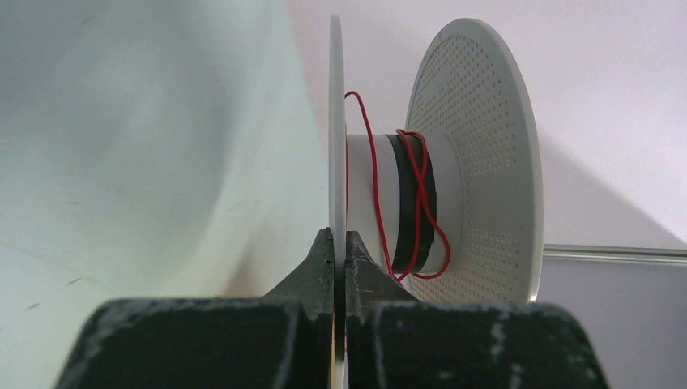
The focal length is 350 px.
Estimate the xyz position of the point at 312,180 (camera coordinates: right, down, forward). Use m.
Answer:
(-0.061, -0.026, 0.636)

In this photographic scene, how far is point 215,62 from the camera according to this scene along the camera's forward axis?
0.293m

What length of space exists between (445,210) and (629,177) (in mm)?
747

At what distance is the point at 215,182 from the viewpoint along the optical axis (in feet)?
0.980

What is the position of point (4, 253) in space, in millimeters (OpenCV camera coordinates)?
(-136, 23, 137)

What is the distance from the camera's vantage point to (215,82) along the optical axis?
29.4 centimetres

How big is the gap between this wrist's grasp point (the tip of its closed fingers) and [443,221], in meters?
0.053

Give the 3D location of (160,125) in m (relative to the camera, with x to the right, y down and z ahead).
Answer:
(-0.121, -0.045, 0.226)

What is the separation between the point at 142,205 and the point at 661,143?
2.642 ft

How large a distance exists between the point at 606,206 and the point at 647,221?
0.132m

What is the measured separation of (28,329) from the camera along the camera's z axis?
0.147 meters

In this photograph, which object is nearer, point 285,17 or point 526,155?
point 526,155

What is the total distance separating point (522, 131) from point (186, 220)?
0.752 feet

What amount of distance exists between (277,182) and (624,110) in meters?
0.570

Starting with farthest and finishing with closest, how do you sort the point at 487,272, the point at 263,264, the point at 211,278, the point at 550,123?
the point at 550,123
the point at 263,264
the point at 211,278
the point at 487,272

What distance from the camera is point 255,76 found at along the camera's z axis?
378 millimetres

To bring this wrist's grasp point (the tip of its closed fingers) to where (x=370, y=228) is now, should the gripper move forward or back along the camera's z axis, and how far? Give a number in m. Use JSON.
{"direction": "forward", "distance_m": 0.022}

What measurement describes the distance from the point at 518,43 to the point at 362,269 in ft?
1.687

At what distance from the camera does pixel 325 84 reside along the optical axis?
1.897 feet

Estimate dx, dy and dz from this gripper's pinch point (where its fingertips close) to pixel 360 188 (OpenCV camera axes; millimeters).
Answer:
(9, -22, 24)

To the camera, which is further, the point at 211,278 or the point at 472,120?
the point at 211,278

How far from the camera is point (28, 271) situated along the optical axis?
0.146 m

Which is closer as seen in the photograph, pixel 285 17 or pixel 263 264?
pixel 263 264

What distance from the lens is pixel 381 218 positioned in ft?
0.561

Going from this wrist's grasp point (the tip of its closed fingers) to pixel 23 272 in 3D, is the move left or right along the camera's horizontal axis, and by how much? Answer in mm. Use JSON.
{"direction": "left", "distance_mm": 133}

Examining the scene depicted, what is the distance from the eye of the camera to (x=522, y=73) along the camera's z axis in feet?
1.729

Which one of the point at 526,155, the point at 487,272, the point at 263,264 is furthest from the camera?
the point at 263,264
